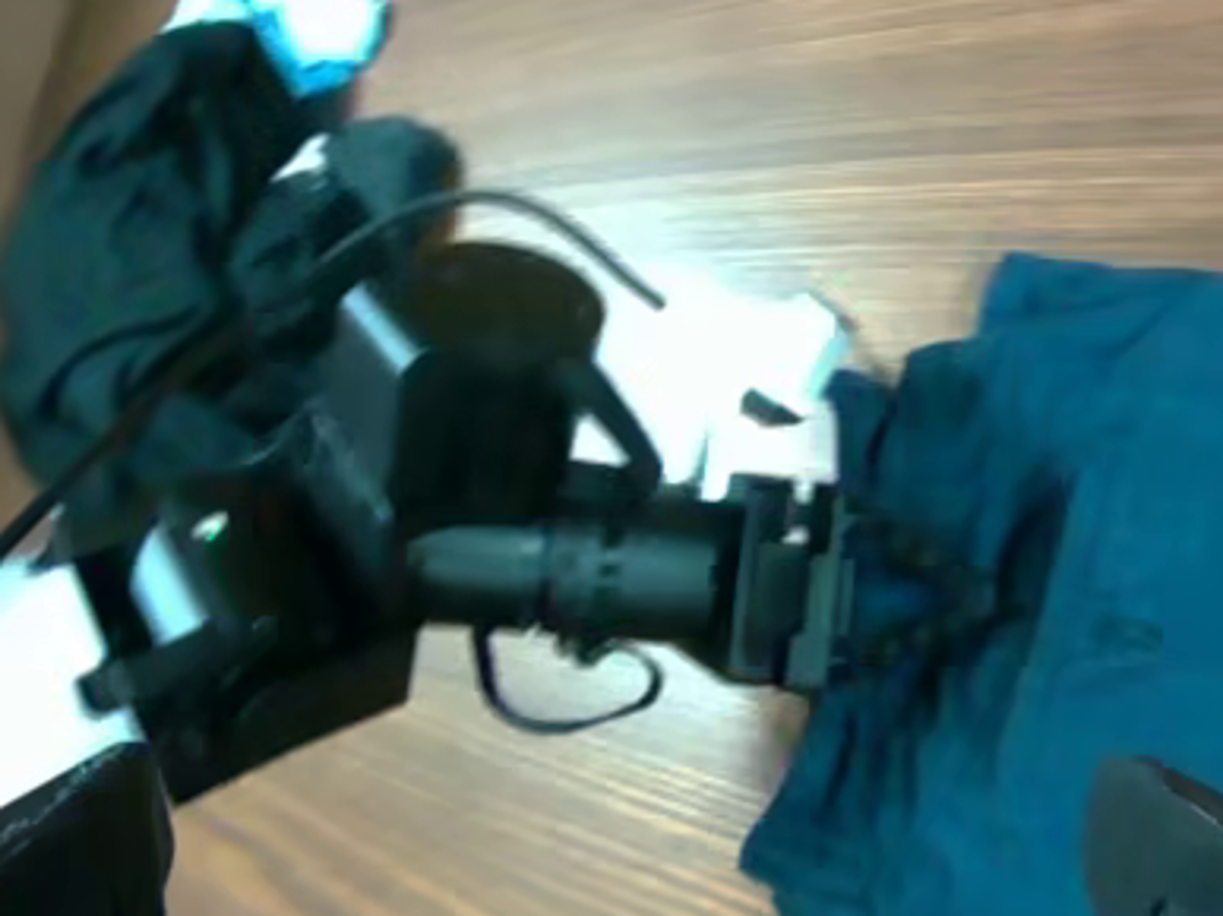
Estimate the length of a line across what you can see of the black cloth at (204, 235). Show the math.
Physical size ≈ 28.3 cm
Endpoints: (42, 478), (295, 100)
Size in pixels = √((295 - 42)² + (478 - 100)²) = 455 px
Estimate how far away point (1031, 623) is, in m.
0.374
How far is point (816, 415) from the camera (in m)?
0.349
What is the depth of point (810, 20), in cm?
49.7
